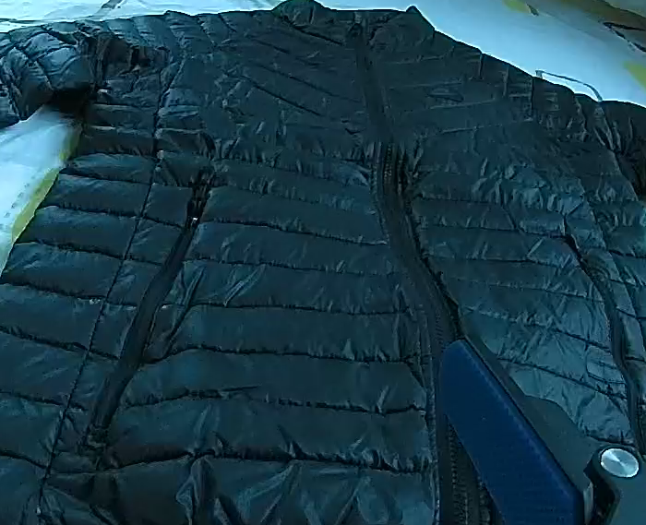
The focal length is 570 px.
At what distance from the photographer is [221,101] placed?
0.41 m

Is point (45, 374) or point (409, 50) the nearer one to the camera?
point (45, 374)

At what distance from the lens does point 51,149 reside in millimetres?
397

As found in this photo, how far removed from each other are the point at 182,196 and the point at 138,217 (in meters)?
0.03

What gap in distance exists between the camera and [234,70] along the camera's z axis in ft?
1.52

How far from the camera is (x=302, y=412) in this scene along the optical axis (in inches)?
9.18

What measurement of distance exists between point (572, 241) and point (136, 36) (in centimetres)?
41.5

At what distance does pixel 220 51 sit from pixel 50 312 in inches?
12.64

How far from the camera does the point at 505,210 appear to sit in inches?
15.29

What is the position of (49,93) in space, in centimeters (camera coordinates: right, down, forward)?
(-21.8, -13.4, 40.7)

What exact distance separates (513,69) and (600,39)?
44.5 cm

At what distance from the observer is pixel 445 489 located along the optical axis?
8.77 inches

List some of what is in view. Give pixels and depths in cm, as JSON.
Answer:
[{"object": "black quilted jacket", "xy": [299, 289], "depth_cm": 29.0}]

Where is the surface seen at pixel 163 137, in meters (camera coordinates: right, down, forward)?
(-0.104, -0.082, 0.360)

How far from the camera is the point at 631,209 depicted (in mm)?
421

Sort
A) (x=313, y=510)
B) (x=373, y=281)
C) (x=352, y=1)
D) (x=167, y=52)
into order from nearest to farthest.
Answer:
(x=313, y=510) → (x=373, y=281) → (x=167, y=52) → (x=352, y=1)

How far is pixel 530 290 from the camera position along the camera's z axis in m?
0.33

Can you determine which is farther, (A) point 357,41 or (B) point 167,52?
(A) point 357,41
